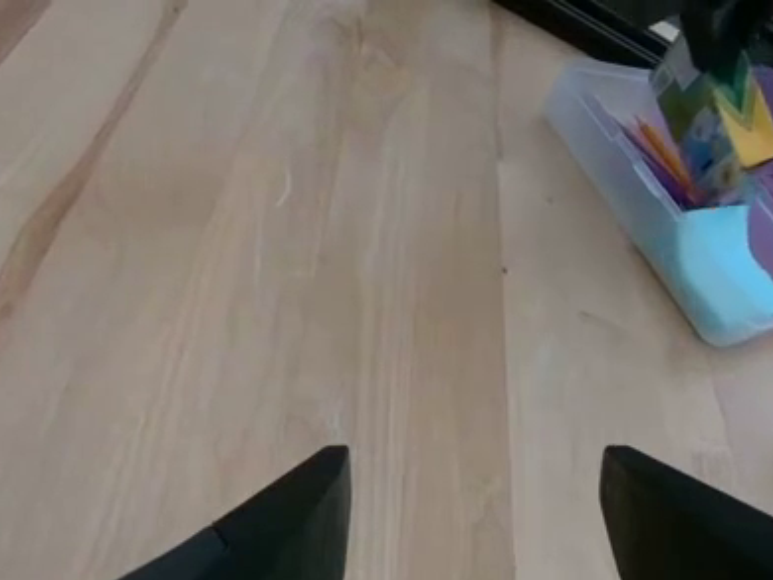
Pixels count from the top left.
How far would my fingertips travel in a straight line to get to the yellow-green crayon box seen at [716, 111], in m? Digits only.
0.389

